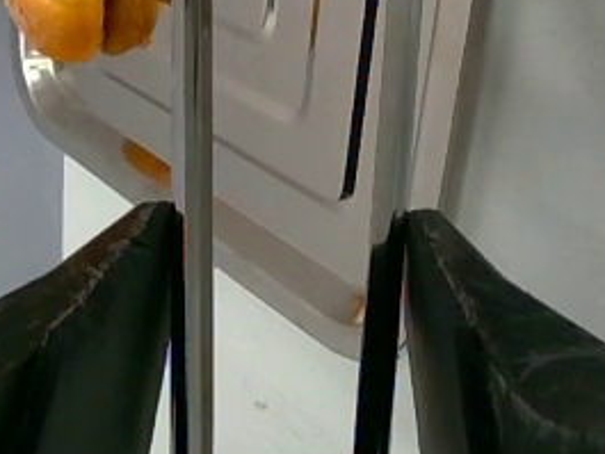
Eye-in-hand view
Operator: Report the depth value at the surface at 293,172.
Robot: 0.303 meters
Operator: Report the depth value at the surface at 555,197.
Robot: 0.229 meters
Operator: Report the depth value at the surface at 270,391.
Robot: 0.353 meters
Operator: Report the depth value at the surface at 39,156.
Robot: 0.490 meters
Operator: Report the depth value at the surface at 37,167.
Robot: 0.493 meters
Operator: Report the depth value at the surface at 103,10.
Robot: 0.361 meters
